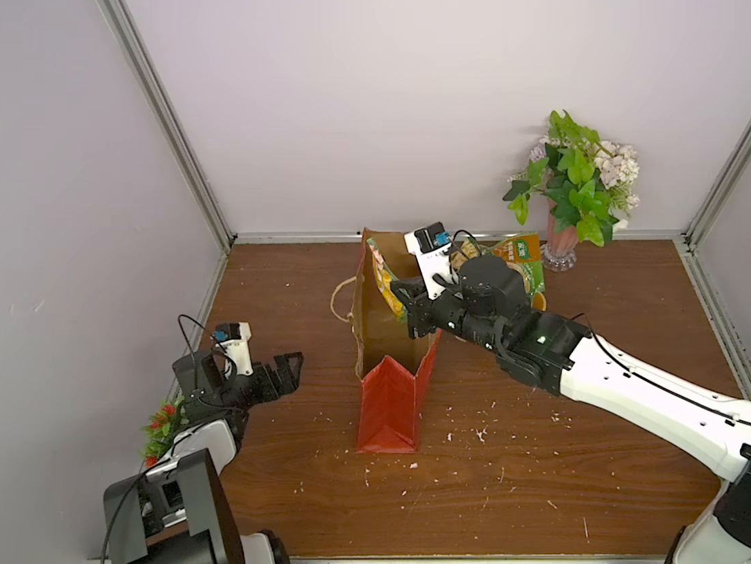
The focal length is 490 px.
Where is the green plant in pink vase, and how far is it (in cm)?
(585, 179), 90.3 cm
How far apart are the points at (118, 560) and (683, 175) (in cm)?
120.3
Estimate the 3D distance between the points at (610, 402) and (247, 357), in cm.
58.0
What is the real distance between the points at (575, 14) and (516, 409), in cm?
83.7
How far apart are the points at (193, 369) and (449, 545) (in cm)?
48.4
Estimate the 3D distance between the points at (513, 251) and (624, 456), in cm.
45.3
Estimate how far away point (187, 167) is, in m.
1.073
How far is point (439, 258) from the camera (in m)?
0.623
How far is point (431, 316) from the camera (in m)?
0.646
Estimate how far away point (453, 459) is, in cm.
88.5
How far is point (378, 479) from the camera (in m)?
0.862
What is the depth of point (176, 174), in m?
1.077
